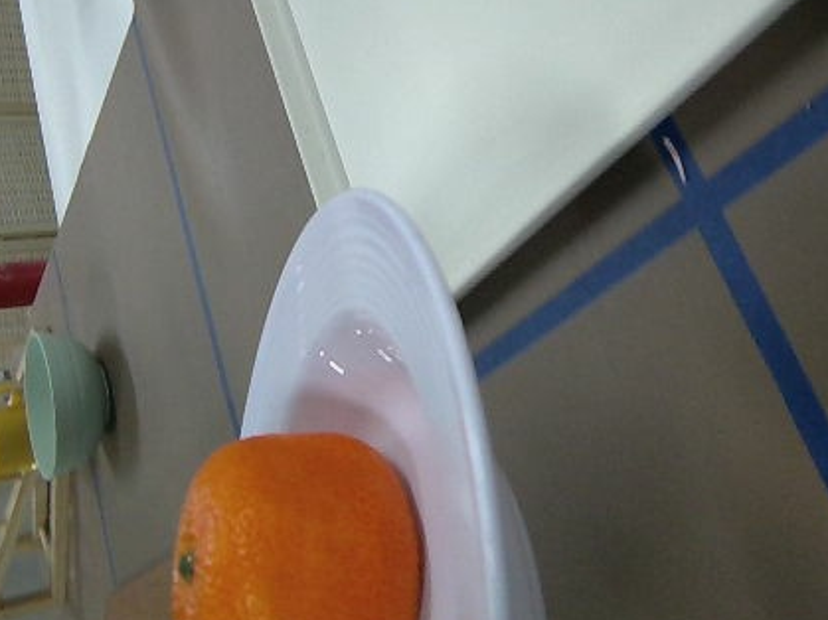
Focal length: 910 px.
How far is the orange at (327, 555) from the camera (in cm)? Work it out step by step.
True size ≈ 5.0 cm
Edge pixels: (174, 555), (421, 555)
Size in the image = 421 - 174 = 247 px
Depth = focal length * true size / size in the image = 910 * 5.0 / 247 = 18.4 cm
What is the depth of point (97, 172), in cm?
84.3
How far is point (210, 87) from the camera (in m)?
0.59
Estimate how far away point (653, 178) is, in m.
0.28
